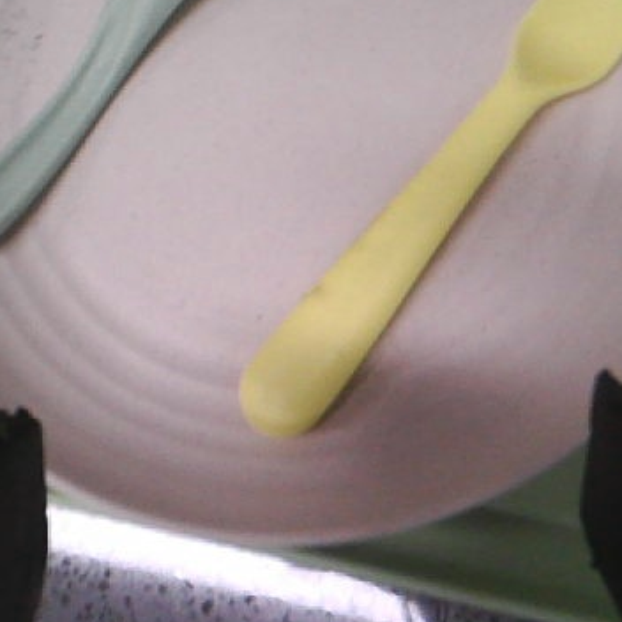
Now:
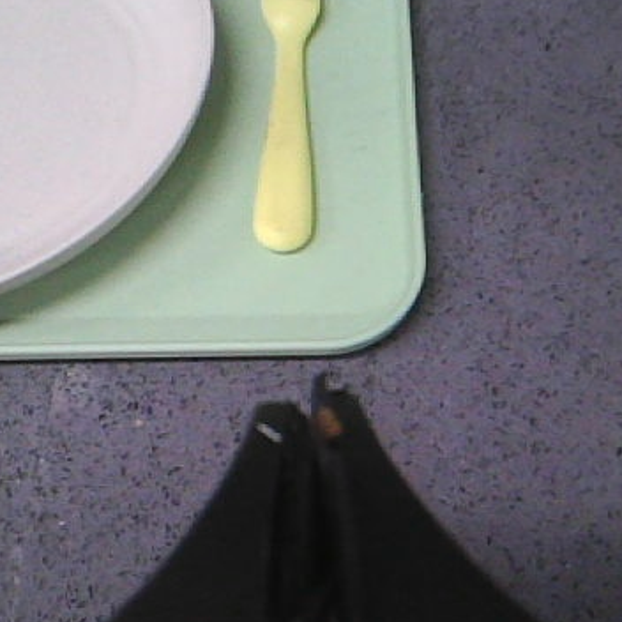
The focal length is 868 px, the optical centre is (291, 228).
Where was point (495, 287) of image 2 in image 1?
out of view
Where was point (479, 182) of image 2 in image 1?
out of view
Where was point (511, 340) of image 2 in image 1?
out of view
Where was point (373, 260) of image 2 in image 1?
out of view
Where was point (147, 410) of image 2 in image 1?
out of view
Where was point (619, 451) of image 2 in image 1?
out of view
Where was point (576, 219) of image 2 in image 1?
out of view
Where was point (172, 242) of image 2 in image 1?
out of view
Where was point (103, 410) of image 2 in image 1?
out of view
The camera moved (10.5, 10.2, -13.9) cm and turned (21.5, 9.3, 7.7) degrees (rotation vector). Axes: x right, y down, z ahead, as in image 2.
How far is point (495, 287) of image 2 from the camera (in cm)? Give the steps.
Match in image 1: out of view, so can't triangulate
Depth by eye ≈ 30.7 cm
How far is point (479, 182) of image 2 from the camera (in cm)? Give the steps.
Match in image 1: out of view, so can't triangulate
Depth by eye ≈ 33.1 cm
